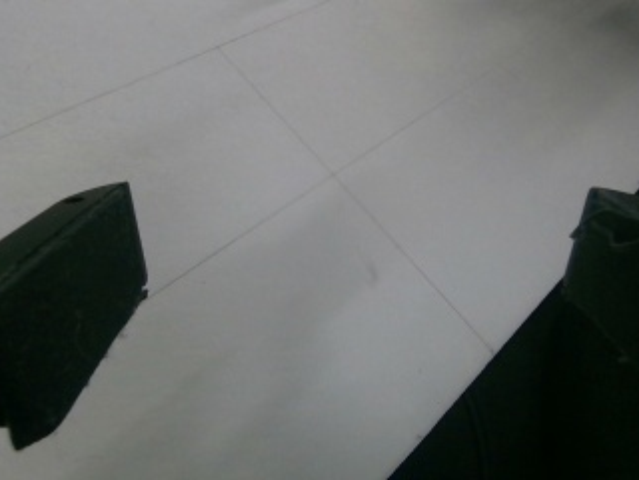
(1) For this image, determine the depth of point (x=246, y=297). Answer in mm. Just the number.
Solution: 174
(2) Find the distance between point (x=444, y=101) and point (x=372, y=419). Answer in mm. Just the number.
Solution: 172
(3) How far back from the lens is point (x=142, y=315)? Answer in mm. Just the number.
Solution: 163
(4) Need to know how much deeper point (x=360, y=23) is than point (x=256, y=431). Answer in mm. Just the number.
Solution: 98
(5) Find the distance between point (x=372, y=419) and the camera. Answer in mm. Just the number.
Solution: 165
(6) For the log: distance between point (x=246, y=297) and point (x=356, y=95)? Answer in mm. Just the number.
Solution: 124
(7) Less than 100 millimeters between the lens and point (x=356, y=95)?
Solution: no
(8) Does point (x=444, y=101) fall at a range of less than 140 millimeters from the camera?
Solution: no
